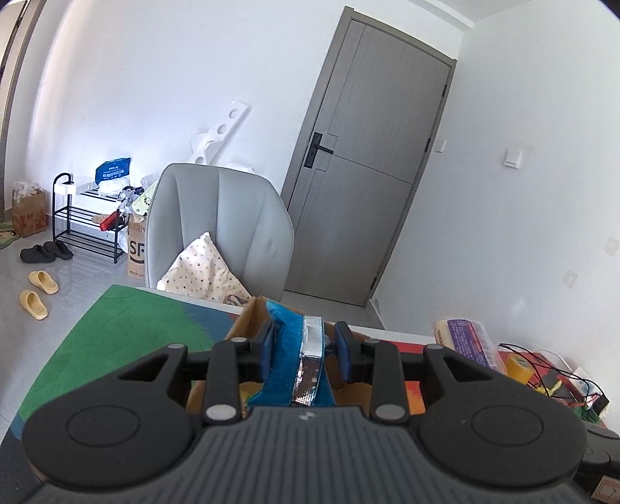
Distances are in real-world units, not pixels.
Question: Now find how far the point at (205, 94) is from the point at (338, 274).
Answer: ~1.46 metres

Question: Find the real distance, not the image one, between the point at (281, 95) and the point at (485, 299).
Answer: ~1.50 metres

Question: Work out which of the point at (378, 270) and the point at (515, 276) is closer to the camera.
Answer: the point at (515, 276)

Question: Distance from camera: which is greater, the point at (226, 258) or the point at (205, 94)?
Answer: the point at (205, 94)

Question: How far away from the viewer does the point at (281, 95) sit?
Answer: ~1.48 metres

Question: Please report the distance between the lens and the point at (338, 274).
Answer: ~1.99 metres

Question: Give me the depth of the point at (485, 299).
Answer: ~1.02 metres

